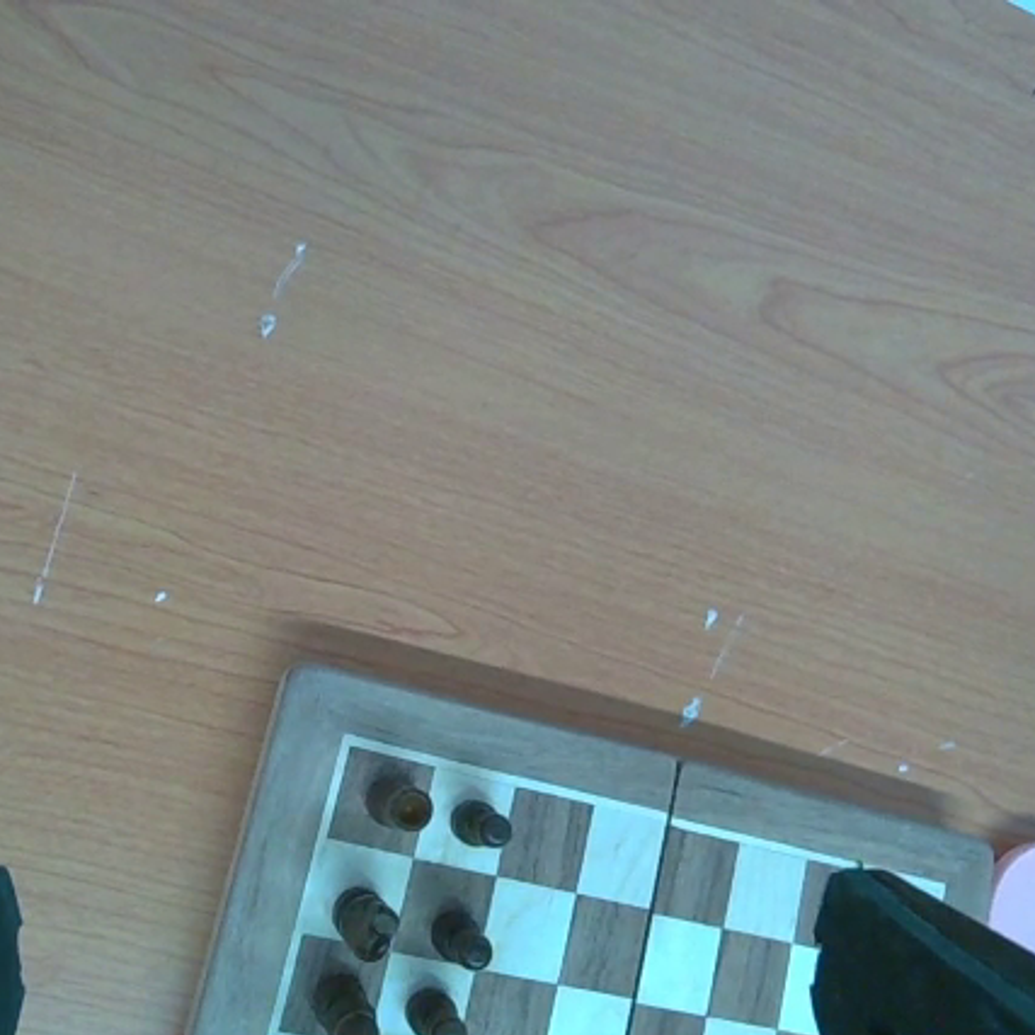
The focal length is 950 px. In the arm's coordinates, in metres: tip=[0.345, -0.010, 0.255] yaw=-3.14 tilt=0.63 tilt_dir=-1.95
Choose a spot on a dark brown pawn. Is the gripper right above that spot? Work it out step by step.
Dark brown pawn: pixel (461, 944)
Spot straight below the gripper: (237, 784)
Offset right in the image ~ 0.067 m
Offset up in the image ~ -0.048 m
Image right, in the arm's axes = (cos(yaw), sin(yaw)) = (cos(-3.14), sin(-3.14)) = (-1.000, -0.002)
Image up, in the arm's axes = (-sin(yaw), cos(yaw)) = (0.002, -1.000)
Move = offset right * image right + offset up * image up = 0.067 * (-1.000, -0.002) + (-0.048) * (0.002, -1.000) = (-0.067, 0.048) m
New position = tip + move = (0.345, -0.010) + (-0.067, 0.048) = (0.278, 0.038) m
Distance to move = sqrt((-0.067)**2 + 0.048**2) = 0.082 m
Lined up (within 0.02 m)? 0.082 >= 0.02, so no
